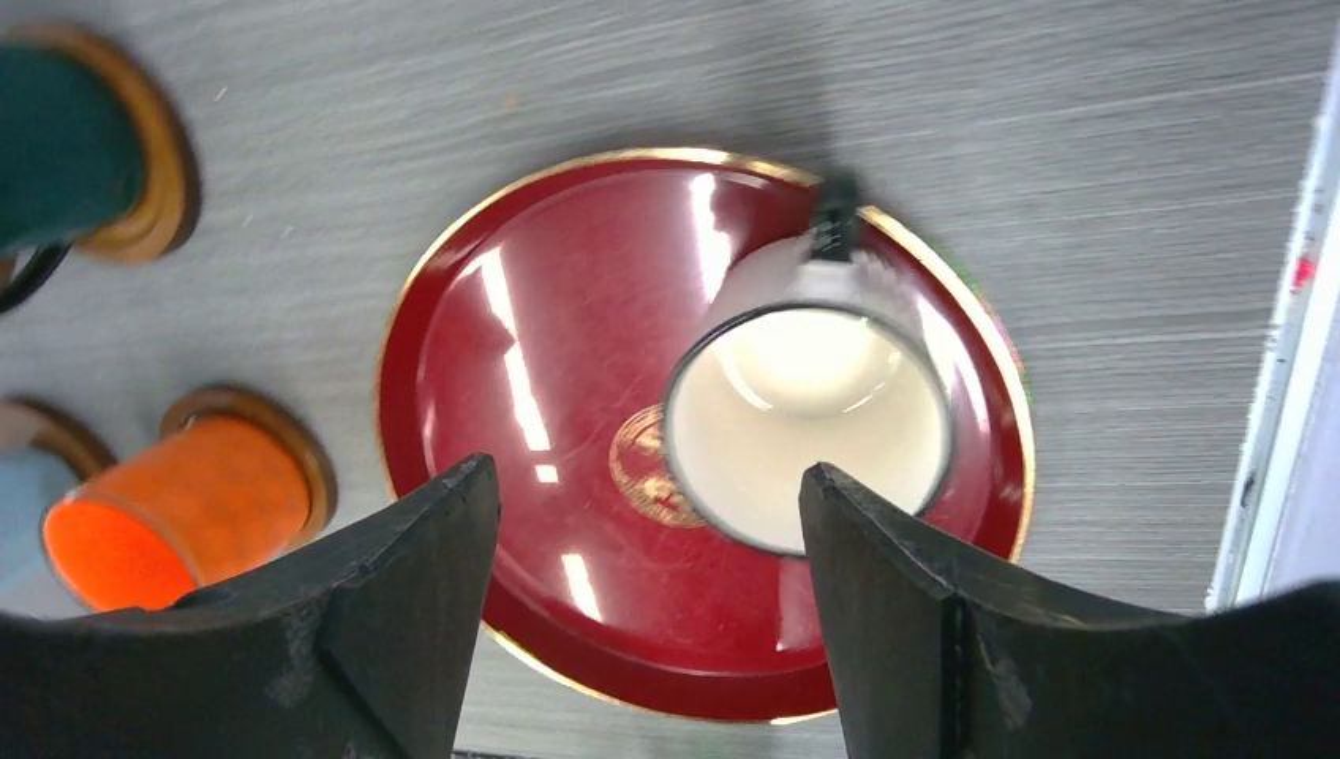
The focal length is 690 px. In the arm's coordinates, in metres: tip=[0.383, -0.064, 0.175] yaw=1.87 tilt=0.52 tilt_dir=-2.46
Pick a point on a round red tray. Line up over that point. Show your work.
Round red tray: pixel (560, 288)
Where the gripper would land: (693, 370)
Error right in the image ~ -0.076 m
Error up in the image ~ -0.004 m
Image right, in the arm's axes = (cos(yaw), sin(yaw)) = (cos(1.87), sin(1.87)) = (-0.295, 0.956)
Image up, in the arm's axes = (-sin(yaw), cos(yaw)) = (-0.956, -0.295)
Move = error right * image right + error up * image up = -0.076 * (-0.295, 0.956) + (-0.004) * (-0.956, -0.295) = (0.026, -0.071) m
New position = tip + move = (0.383, -0.064) + (0.026, -0.071) = (0.409, -0.135) m
Distance to move = sqrt(0.026**2 + (-0.071)**2) = 0.076 m
Lined up before moving (within 0.02 m)? 0.076 >= 0.02, so no
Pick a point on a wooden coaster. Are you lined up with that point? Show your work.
Wooden coaster: pixel (220, 399)
Where the gripper would land: (693, 370)
Error right in the image ~ -0.278 m
Error up in the image ~ -0.076 m
Image right, in the arm's axes = (cos(yaw), sin(yaw)) = (cos(1.87), sin(1.87)) = (-0.295, 0.956)
Image up, in the arm's axes = (-sin(yaw), cos(yaw)) = (-0.956, -0.295)
Move = error right * image right + error up * image up = -0.278 * (-0.295, 0.956) + (-0.076) * (-0.956, -0.295) = (0.155, -0.243) m
New position = tip + move = (0.383, -0.064) + (0.155, -0.243) = (0.538, -0.307) m
Distance to move = sqrt(0.155**2 + (-0.243)**2) = 0.288 m
Lined up (within 0.02 m)? 0.288 >= 0.02, so no
